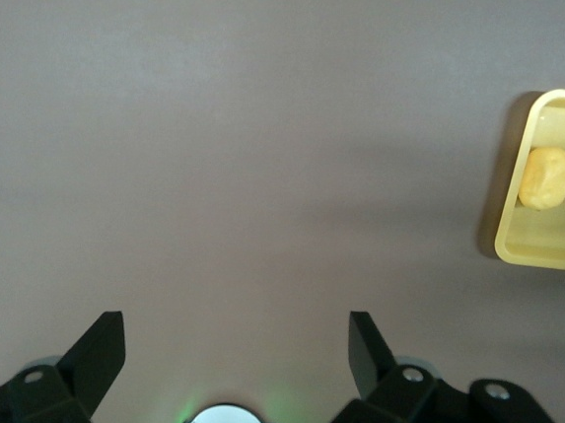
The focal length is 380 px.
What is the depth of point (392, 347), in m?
0.656
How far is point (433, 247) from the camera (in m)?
0.610
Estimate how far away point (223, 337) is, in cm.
67.6
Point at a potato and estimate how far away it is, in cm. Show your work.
Position in the image: (546, 177)
Edge pixels: (538, 210), (556, 147)
Span in the image = sqrt((556 - 538)^2 + (210 - 147)^2) = 66 px
Physical span ≈ 9.5 cm
Distance = focal length * physical span / span in the image = 380 * 9.5 / 66 = 54.7 cm
